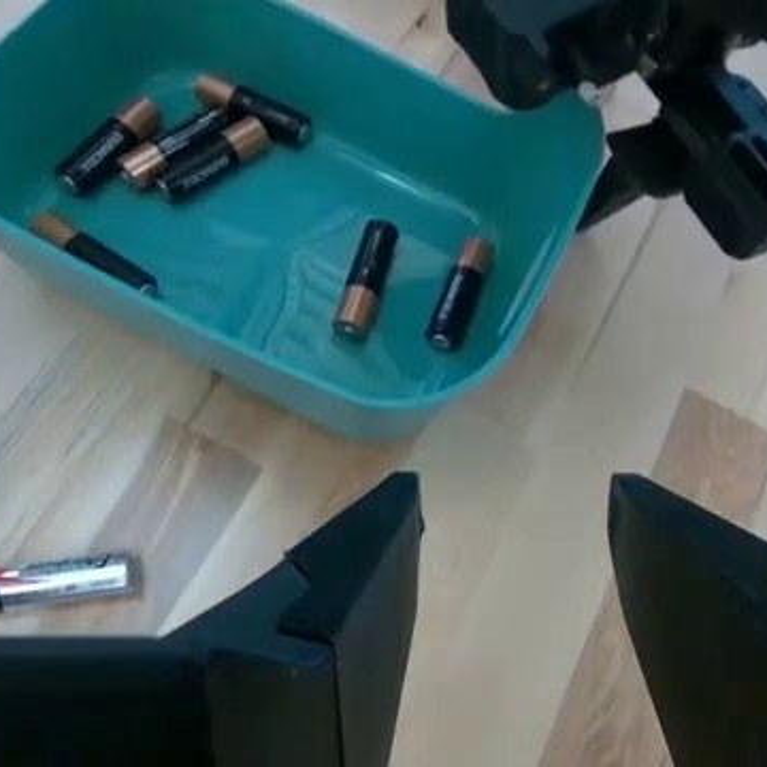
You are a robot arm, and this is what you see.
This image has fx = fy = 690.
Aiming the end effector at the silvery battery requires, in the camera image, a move down.
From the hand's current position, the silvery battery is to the left.
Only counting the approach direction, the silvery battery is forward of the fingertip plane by 84 mm.
